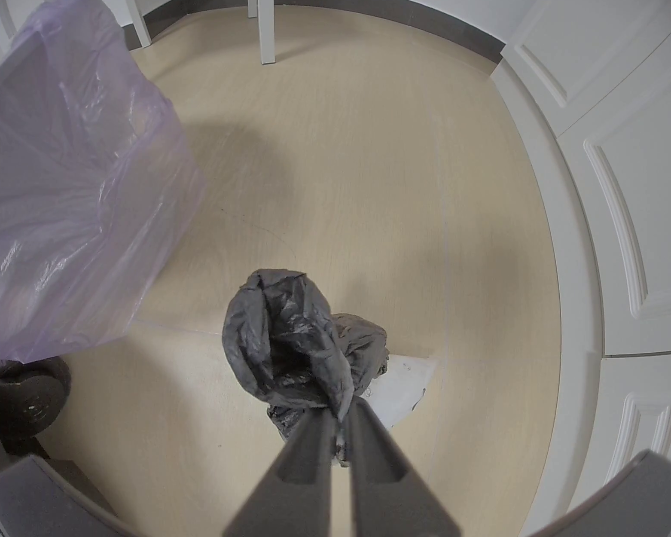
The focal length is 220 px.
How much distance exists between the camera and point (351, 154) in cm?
29.1

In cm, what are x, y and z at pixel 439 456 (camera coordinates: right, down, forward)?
(12.5, 22.3, 19.7)

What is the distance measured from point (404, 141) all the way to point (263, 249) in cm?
26.8

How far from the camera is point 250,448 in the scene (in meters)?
0.178

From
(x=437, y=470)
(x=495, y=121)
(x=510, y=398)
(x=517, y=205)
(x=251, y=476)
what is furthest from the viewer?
(x=495, y=121)

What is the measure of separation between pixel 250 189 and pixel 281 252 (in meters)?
0.093

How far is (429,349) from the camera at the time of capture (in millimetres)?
233

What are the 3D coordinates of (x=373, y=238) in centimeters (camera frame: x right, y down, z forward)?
(4.5, -3.6, 25.9)

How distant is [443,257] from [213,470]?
14.44 inches

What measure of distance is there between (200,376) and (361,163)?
0.320m

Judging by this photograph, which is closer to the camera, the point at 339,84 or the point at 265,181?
the point at 265,181

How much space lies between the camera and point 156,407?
173 millimetres

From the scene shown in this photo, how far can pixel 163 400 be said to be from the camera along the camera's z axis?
177 millimetres

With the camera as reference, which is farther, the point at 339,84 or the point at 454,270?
the point at 339,84

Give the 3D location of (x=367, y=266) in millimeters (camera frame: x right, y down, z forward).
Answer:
(36, -2, 249)

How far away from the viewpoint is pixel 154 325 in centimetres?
19.7

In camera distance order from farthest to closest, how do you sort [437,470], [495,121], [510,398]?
[495,121] > [510,398] > [437,470]

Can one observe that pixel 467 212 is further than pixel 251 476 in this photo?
Yes

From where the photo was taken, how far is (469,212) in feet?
0.970

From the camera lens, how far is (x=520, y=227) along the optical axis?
30.9 cm

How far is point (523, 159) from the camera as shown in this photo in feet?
1.220

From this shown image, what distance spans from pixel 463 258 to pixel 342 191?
0.181m

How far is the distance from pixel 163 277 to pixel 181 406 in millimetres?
142
